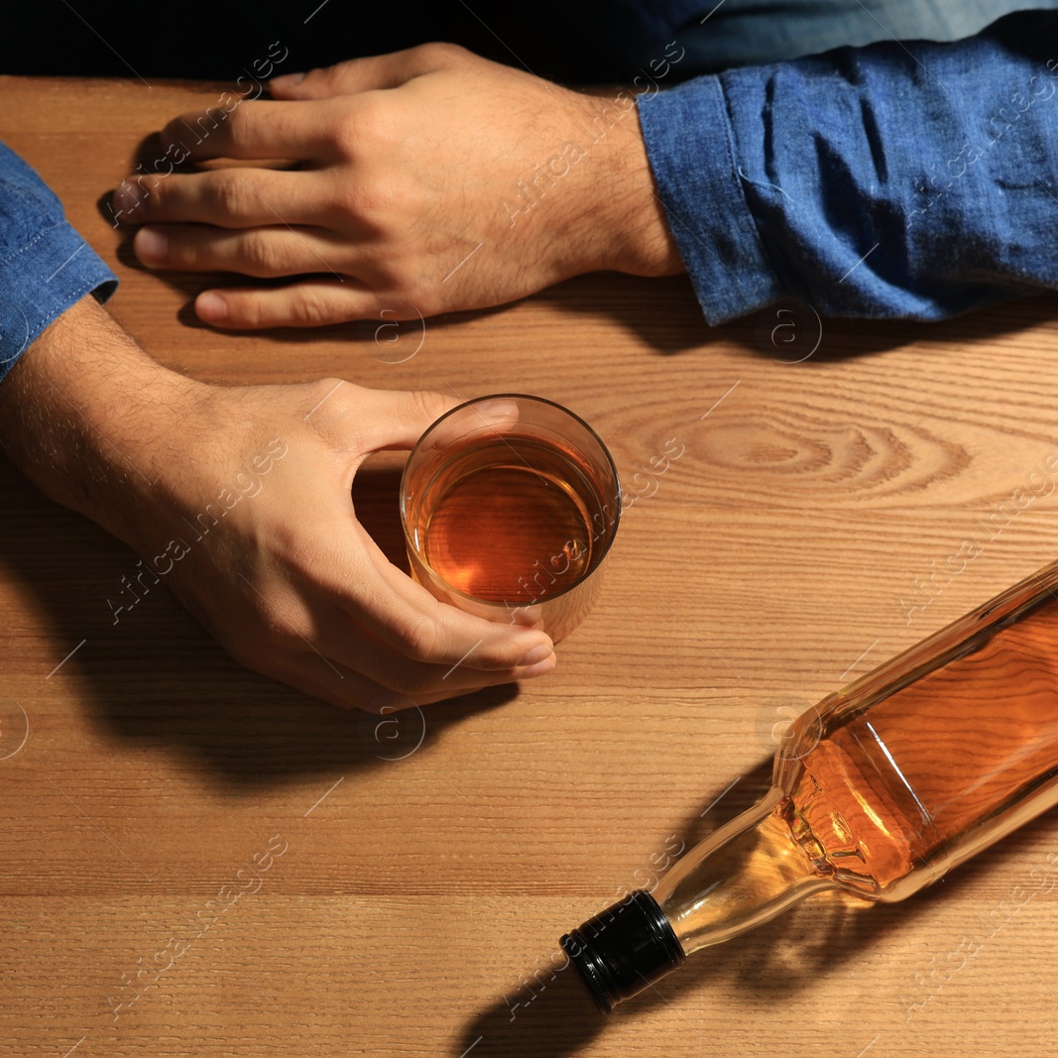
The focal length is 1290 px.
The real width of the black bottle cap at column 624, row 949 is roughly 0.035 m.
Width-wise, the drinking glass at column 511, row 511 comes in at 0.083 m.
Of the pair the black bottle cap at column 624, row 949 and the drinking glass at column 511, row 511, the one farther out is the drinking glass.
